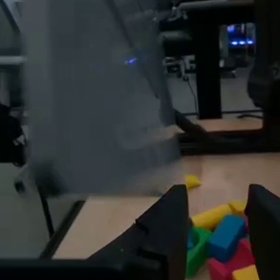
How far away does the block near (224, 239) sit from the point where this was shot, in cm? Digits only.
39.1
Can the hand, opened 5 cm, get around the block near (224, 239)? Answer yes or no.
yes
